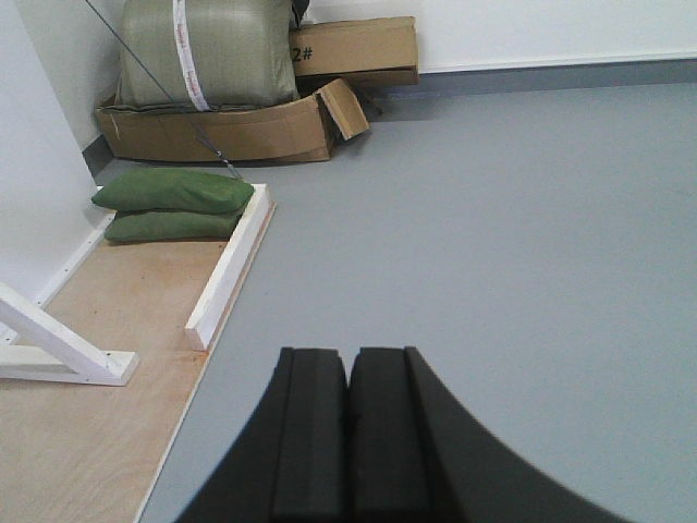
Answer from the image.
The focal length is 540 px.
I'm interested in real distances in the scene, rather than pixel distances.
the point at column 289, row 241 ↔ the point at column 515, row 381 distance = 0.8 meters.
the point at column 675, row 361 camera range = 1.2 meters.
dist the point at column 675, row 361 to the point at column 383, row 238 = 0.8 meters.
farther from viewpoint the point at column 289, row 241 vs the point at column 515, row 381 = The point at column 289, row 241.
